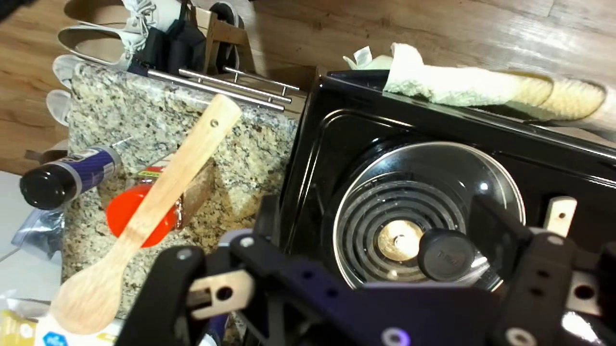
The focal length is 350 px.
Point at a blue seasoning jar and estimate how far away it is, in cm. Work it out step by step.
Position in the image: (52, 184)
Edge pixels: (24, 198), (118, 155)
Span in pixels = sqrt((118 - 24)^2 + (198 - 155)^2) = 103 px
True span: about 11.4 cm
Depth = focal length * true span / span in pixels = 350 * 11.4 / 103 = 38.7 cm
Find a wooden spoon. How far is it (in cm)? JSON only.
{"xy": [86, 302], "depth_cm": 33.9}
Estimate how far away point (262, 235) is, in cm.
12.1
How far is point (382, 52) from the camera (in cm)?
121.2
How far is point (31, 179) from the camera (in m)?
0.350
